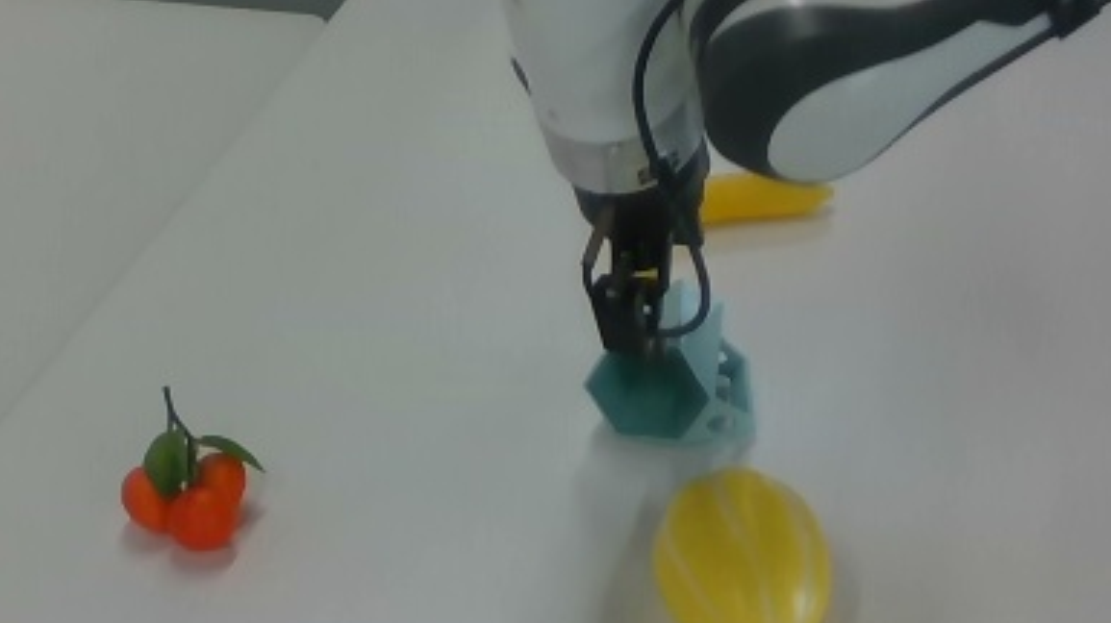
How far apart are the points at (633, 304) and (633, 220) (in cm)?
5.0
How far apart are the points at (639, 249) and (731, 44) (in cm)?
21.3
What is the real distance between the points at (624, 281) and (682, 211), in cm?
5.2
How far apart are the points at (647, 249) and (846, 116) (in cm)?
23.3
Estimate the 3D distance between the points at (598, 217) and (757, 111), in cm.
20.1
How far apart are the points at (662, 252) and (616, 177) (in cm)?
10.3
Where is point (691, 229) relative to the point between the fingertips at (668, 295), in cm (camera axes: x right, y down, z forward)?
1.5, -4.2, -0.1
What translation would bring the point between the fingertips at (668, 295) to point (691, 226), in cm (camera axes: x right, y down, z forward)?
1.4, -4.4, -0.4
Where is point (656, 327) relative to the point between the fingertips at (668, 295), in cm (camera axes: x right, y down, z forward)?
-2.0, 2.3, -6.0
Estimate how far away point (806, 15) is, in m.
0.796
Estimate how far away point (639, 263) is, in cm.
102.3
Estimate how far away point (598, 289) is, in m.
1.019
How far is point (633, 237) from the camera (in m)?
1.007
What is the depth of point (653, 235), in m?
1.004
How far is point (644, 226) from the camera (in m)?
0.997
